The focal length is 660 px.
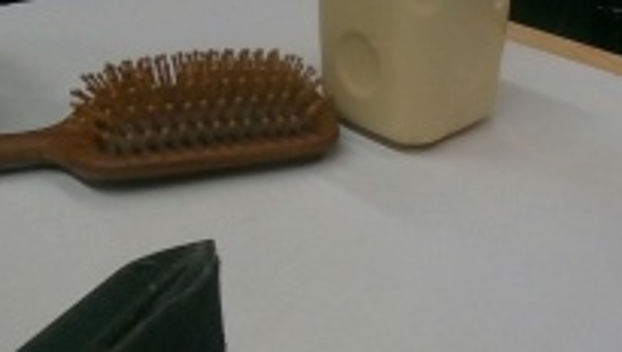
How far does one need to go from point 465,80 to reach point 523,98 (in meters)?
0.088

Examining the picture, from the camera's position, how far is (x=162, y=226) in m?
0.302

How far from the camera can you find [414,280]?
26.0cm

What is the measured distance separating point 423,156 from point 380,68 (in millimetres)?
51

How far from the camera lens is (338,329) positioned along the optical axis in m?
0.238

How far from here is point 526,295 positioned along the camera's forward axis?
0.814 feet

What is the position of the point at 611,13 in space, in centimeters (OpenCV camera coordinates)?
(80.0, -43.9, 169.1)

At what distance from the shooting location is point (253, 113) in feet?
1.086

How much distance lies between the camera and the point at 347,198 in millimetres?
316

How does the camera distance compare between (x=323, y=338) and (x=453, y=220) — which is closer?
(x=323, y=338)

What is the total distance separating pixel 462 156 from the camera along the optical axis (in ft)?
1.142

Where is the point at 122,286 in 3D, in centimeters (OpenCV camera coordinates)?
(-2.2, 1.3, 8.3)

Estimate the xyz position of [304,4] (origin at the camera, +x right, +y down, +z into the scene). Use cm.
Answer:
(-0.2, -14.2, 57.6)

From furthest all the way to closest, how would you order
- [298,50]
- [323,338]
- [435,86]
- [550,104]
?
[298,50] → [550,104] → [435,86] → [323,338]

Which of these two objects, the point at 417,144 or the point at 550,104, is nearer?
the point at 417,144

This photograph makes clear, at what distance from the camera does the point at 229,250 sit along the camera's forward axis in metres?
0.283

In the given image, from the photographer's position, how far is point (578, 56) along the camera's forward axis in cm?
50.3

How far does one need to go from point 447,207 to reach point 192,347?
23.5 centimetres

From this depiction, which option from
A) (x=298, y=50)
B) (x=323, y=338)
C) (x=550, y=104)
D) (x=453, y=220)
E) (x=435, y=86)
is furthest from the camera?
(x=298, y=50)

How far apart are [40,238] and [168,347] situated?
0.238 metres

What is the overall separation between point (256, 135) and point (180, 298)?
0.818 feet

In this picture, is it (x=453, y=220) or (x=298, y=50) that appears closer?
(x=453, y=220)

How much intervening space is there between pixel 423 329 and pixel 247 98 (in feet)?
0.509
